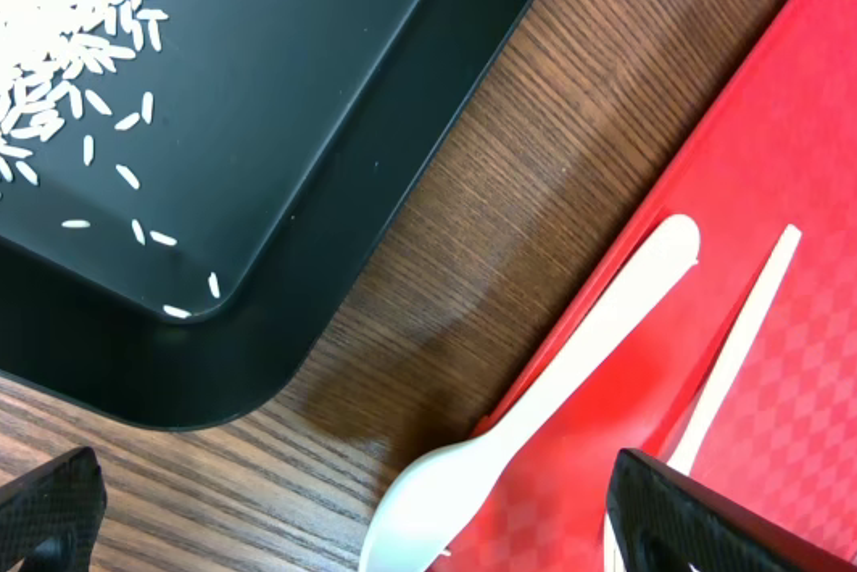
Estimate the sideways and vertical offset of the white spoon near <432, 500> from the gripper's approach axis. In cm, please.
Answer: Move the gripper 2.1 cm to the right and 4.6 cm down.
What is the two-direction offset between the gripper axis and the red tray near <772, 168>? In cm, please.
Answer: The alignment correction needed for the red tray near <772, 168> in gripper coordinates is 15.1 cm to the right and 2.9 cm up.
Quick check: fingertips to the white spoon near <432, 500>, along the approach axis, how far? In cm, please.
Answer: Roughly 3.6 cm ahead of the tips.
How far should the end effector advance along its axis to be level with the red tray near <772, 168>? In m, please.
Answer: Close to 0.119 m.
